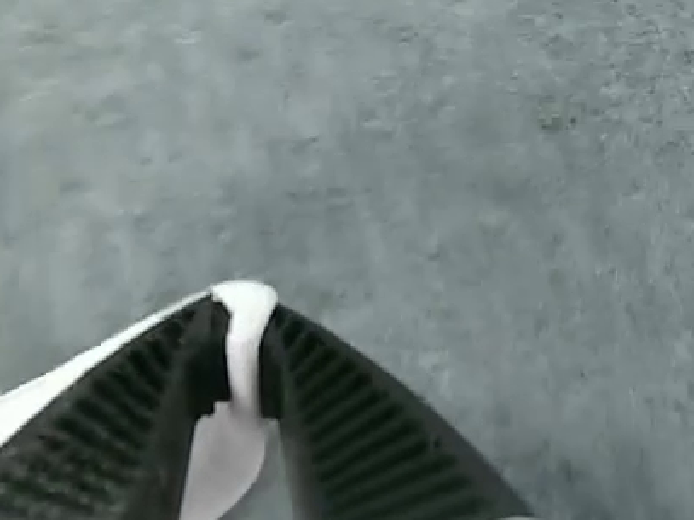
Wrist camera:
Give the depth of point column 590, row 456 relative to the camera.

Somewhere near 23.9 centimeters.

Give the depth of point column 664, row 428 relative to the camera.

Somewhere near 24.2 centimeters.

Give the depth of point column 237, row 142 relative to the camera.

Somewhere near 24.8 centimeters.

Give the depth of point column 302, row 331 relative to the camera.

Somewhere near 12.8 centimeters.

Give the depth of point column 271, row 360 relative to the camera.

Somewhere near 12.4 centimeters.

